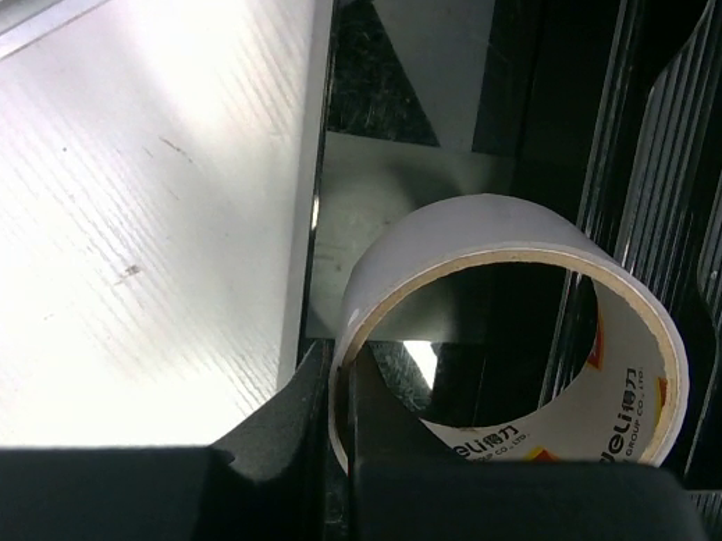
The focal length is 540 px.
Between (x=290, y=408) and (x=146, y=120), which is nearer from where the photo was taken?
(x=290, y=408)

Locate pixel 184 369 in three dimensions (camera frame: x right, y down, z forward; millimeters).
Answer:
(-71, 40, 216)

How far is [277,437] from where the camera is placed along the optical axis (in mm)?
86

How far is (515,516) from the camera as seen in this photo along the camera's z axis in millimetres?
32

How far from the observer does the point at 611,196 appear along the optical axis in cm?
22.7

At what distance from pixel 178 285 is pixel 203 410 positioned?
0.053 m

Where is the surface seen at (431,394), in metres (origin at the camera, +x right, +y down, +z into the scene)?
(0.031, 0.054, 0.233)

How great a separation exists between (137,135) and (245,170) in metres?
0.040

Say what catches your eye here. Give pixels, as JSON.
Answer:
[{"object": "tape ring", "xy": [470, 234]}]

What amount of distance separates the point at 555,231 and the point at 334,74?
11.3cm

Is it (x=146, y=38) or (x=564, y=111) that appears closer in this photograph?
(x=146, y=38)

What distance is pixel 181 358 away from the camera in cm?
21.5

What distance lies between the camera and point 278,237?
0.214m

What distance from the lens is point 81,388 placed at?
0.687 ft

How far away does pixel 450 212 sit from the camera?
165mm

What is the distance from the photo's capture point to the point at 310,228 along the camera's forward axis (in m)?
0.215

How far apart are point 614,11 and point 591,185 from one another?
0.067m

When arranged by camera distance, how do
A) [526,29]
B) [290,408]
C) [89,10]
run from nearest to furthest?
[290,408] < [89,10] < [526,29]
